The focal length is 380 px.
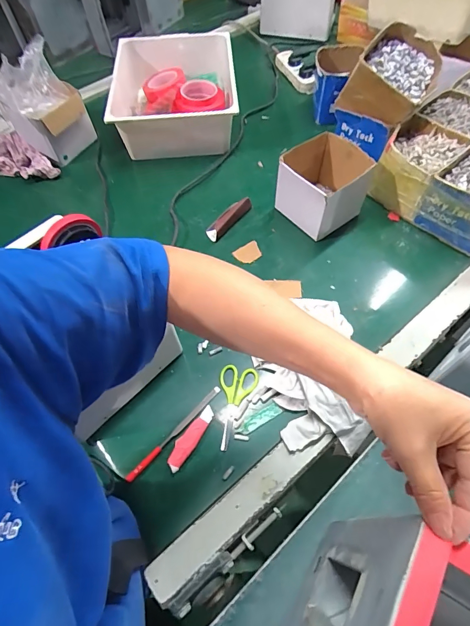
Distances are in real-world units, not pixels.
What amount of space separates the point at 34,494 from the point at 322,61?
1116mm

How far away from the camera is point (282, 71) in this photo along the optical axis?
104.9 cm

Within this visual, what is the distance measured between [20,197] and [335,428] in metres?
0.883

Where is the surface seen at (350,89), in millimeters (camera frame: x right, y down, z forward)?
(226, -438, 739)

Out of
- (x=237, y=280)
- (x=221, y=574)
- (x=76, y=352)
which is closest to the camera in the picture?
(x=76, y=352)

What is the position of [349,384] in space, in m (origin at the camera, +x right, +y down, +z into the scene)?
(0.075, 0.047, 0.246)

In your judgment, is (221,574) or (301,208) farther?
(301,208)

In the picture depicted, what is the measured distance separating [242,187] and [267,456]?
58.8 centimetres

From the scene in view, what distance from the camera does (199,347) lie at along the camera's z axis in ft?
2.079

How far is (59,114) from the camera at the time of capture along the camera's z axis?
82.6cm

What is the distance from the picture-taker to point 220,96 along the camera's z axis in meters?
0.843

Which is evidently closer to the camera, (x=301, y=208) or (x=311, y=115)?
(x=301, y=208)

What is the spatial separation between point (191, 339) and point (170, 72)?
2.456 feet

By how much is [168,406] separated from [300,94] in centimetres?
89.8

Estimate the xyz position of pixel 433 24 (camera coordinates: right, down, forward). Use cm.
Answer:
(46.4, -67.5, 88.1)

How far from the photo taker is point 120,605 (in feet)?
1.282

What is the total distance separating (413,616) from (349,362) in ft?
0.480

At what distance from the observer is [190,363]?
62.6 cm

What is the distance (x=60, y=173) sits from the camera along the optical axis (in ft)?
2.808

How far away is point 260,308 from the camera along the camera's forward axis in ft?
0.913

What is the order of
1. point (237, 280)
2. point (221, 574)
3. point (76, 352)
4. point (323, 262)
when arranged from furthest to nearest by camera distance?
point (323, 262), point (221, 574), point (237, 280), point (76, 352)

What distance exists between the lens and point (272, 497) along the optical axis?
1.667 feet

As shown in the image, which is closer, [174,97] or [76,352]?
[76,352]
